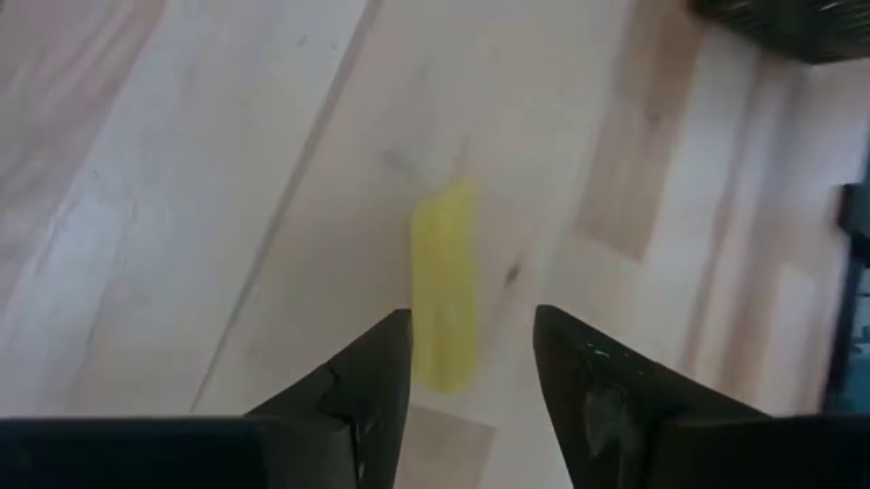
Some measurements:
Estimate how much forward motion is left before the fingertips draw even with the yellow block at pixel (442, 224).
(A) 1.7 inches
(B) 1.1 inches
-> (A) 1.7 inches
